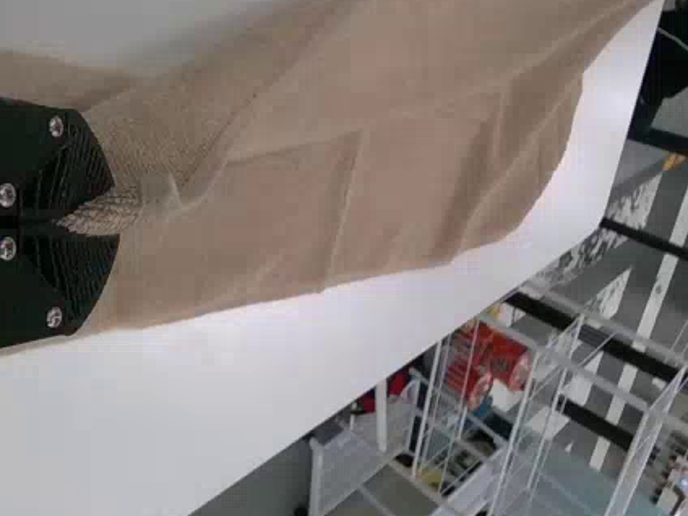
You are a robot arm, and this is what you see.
Input: Depth of the spot at (276, 7) from the viewer? No need to be exact. Say it as you would aloud.
Output: thirty-seven centimetres
Input: Report the depth value at the spot at (503, 448). No need to be exact. Say it as you would aloud.
Output: two hundred twenty-six centimetres
Input: Estimate the true distance between the spot at (276, 7) and the spot at (101, 404). No need to be exact. Say it as you would aloud.
Output: twenty-seven centimetres
Input: How far apart are the spot at (124, 51) and the spot at (657, 172) in real space, point to point? No need to be exact. Say it as you would aloud.
Output: four hundred forty-nine centimetres
